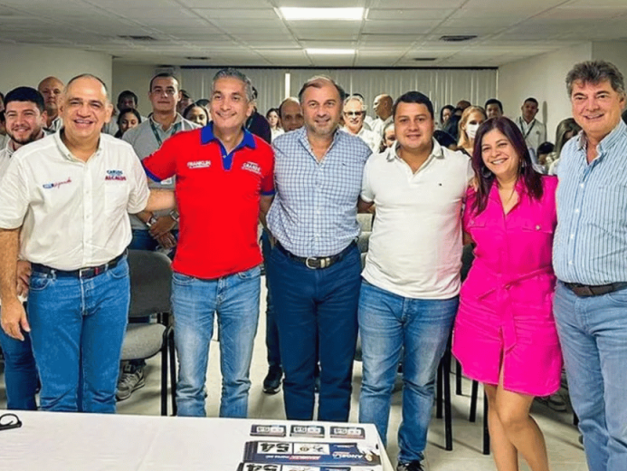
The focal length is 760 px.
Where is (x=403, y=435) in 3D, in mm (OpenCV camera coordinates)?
(381, 840, 3208)

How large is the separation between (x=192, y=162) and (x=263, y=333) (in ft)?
9.79

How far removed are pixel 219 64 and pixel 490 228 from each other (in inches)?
532

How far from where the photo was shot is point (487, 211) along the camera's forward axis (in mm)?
2763

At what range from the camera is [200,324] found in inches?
118

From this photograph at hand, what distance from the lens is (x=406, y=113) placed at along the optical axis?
2925mm

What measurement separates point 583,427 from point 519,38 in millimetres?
8362

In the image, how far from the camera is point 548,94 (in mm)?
12592

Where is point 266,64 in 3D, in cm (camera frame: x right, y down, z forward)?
(-95, -344, 1535)

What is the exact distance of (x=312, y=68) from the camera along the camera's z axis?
16346mm

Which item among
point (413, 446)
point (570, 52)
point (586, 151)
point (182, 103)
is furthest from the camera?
point (570, 52)

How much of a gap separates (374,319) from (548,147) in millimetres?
6056

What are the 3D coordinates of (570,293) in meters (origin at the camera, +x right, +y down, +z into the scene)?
(0.88, 0.20, 2.62)

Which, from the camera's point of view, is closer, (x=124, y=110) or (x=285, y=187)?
(x=285, y=187)

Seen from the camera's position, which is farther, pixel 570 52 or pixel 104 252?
pixel 570 52

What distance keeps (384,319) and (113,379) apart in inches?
42.7

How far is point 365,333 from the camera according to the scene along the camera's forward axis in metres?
3.05

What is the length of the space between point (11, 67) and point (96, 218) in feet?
32.8

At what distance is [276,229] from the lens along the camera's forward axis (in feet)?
10.2

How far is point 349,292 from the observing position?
3089mm

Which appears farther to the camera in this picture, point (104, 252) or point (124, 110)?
point (124, 110)

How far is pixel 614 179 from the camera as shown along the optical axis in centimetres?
250

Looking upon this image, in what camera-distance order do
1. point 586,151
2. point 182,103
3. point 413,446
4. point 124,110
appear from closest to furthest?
point 586,151, point 413,446, point 124,110, point 182,103
